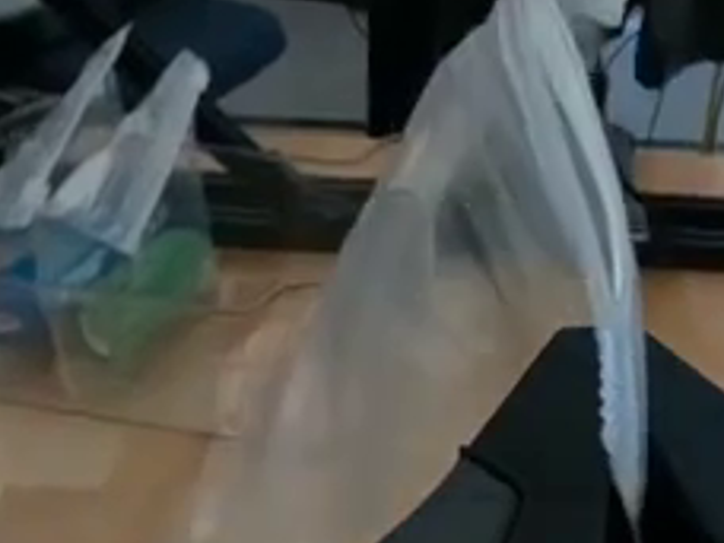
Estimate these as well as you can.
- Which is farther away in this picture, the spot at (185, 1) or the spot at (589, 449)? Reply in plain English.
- The spot at (185, 1) is the farther one.
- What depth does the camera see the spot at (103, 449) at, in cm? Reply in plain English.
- Its depth is about 53.2 cm.
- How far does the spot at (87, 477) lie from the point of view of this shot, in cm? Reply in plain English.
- That's 51.5 cm.
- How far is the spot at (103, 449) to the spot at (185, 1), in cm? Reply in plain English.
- Roughly 158.7 cm.
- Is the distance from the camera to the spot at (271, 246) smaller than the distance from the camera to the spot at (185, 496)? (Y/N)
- N
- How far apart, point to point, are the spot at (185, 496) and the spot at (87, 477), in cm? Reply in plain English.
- It comes to 5.0 cm.
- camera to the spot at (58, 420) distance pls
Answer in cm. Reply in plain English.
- It's about 55.3 cm away.
